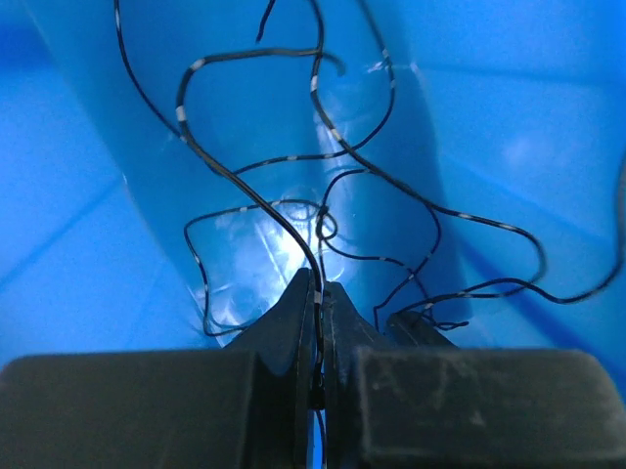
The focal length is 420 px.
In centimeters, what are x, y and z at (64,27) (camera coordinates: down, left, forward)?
(-7.4, 8.9, 15.3)

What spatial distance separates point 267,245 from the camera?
0.201m

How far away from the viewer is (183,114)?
16.6cm

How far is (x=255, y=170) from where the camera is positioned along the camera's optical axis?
18.2 centimetres

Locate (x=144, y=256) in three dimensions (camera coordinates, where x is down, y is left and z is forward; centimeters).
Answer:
(0.9, 7.2, 18.3)

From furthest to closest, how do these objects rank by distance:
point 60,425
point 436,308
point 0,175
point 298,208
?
point 436,308 > point 298,208 > point 0,175 > point 60,425

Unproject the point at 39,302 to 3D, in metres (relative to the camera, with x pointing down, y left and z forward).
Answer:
(0.020, 0.080, 0.125)

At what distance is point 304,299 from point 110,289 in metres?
0.084

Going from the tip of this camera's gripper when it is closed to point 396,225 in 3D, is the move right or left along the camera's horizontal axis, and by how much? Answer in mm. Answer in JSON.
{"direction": "right", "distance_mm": 37}

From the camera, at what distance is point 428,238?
0.666 feet

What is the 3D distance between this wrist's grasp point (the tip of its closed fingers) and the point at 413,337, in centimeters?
4.6

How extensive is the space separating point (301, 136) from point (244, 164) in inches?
1.07

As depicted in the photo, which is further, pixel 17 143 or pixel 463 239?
pixel 463 239

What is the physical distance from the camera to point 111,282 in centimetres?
16.0

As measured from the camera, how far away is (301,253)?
20.0 centimetres

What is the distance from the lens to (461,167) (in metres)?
0.177

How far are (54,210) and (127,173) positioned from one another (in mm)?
45

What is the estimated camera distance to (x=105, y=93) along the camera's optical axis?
164mm

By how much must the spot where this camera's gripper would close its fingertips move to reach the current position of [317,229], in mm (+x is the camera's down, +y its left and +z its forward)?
(-21, 0, 46)

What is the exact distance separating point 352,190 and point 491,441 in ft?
0.536

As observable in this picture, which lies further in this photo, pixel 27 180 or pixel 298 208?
pixel 298 208

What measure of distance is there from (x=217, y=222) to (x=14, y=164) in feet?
0.269

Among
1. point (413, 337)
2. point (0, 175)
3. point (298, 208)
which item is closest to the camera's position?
point (0, 175)

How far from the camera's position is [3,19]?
0.455 ft

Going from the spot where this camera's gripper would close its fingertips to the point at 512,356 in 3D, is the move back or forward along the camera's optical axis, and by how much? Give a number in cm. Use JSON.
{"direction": "back", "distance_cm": 11.5}

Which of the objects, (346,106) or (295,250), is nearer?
(346,106)
